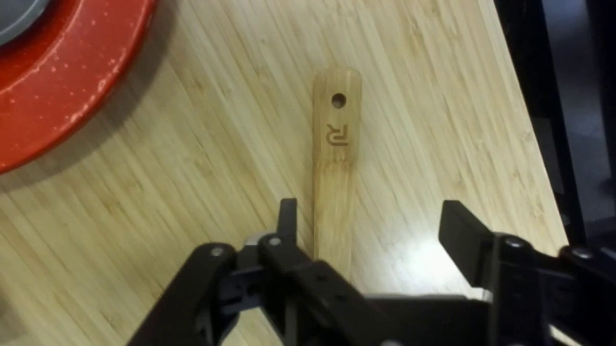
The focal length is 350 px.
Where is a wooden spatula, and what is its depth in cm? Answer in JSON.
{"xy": [337, 92], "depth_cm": 18.8}
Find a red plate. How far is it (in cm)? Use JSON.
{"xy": [65, 61], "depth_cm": 16.2}
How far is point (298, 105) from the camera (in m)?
0.195
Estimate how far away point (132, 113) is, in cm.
18.5
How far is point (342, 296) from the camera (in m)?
0.087
